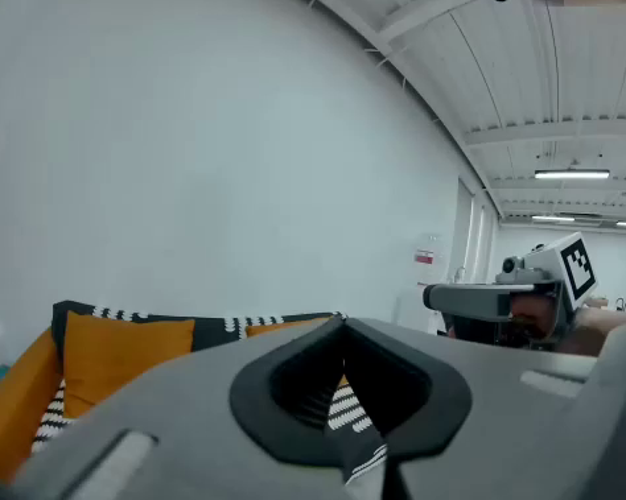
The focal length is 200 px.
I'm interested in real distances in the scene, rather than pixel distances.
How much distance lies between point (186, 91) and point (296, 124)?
1.976 feet

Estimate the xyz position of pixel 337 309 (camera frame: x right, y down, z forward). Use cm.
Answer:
(16.3, 41.7, 137.3)

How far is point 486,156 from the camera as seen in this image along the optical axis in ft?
7.686

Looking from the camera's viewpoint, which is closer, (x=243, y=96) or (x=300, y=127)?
(x=243, y=96)

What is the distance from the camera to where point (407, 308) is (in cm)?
166.7

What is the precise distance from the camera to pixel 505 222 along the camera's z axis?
4243 mm

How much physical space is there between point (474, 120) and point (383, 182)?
6.097ft

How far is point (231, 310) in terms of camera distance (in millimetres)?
996

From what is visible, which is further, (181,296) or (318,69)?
(318,69)

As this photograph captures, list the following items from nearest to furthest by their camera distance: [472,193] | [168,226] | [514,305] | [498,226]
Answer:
[514,305]
[168,226]
[472,193]
[498,226]

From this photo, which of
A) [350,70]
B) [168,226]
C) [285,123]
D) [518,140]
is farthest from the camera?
[518,140]

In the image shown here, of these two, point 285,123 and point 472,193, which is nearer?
point 285,123

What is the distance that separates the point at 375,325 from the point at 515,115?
3.028 metres

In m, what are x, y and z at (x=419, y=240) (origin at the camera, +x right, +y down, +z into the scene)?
(0.957, -0.067, 1.638)

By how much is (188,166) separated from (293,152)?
1.805 feet

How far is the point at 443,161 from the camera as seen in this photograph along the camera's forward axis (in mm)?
2027

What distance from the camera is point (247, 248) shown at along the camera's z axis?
1001 mm

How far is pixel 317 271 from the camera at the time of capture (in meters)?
1.247

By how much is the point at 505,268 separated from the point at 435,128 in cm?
258.2

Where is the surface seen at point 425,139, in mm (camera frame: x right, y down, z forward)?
(1236, -1224, 1763)

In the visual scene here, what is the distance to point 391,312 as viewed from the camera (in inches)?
68.82

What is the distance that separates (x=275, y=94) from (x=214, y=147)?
0.460m

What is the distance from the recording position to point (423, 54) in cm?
110.1
